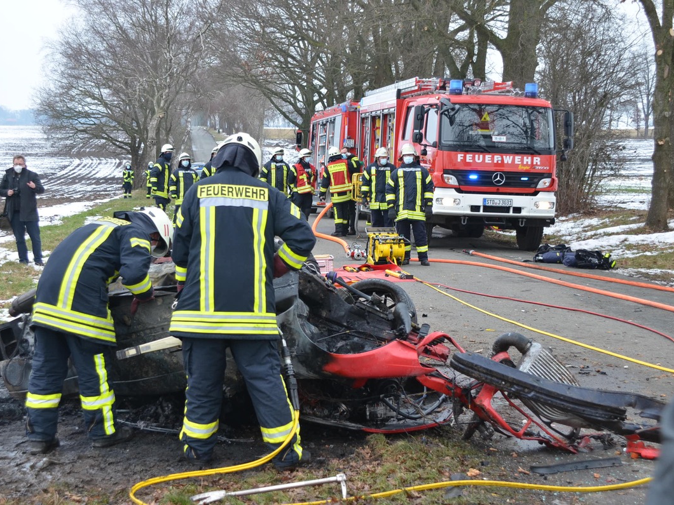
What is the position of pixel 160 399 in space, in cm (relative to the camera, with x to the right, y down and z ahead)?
(-117, 97, 447)

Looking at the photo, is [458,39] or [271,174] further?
[458,39]

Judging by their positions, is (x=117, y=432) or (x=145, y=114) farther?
(x=145, y=114)

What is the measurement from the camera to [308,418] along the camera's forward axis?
400 cm

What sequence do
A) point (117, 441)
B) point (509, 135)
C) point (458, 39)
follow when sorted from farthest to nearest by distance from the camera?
1. point (458, 39)
2. point (509, 135)
3. point (117, 441)

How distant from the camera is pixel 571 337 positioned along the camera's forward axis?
634cm

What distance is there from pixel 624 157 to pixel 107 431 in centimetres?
1545

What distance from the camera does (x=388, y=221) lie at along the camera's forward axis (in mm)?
12951

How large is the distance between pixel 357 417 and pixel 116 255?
179cm

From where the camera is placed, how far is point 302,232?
12.3 ft

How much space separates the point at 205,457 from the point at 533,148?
9599 millimetres

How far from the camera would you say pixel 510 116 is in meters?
11.9

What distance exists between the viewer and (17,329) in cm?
434

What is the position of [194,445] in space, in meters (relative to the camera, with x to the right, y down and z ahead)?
(-0.76, 1.04, 3.63)

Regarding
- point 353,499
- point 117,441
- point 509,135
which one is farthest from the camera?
point 509,135

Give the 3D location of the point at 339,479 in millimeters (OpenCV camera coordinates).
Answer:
(10, 1104, 3303)

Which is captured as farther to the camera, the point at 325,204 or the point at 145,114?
the point at 145,114

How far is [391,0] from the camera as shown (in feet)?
66.6

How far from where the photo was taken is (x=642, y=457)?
3418mm

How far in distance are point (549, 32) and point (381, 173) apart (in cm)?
726

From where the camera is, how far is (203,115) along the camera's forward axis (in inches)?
2621

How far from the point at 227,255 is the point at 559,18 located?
16.0 m

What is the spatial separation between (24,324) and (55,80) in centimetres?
2800
